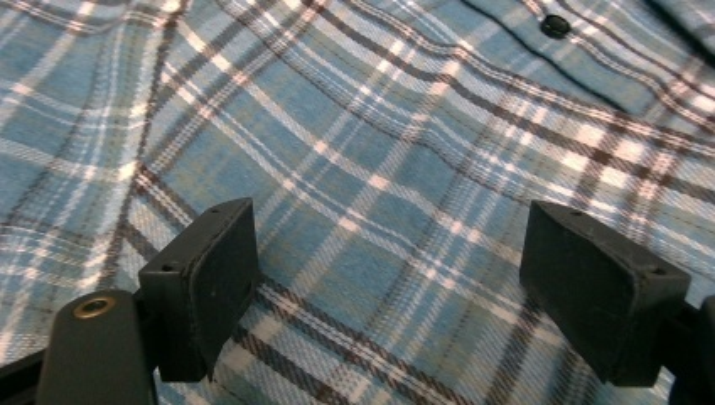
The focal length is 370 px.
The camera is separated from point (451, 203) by 10.8 cm.
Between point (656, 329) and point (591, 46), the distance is 11.4 cm.
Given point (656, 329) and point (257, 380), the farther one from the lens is point (257, 380).
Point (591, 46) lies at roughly 13.5 cm from the camera.
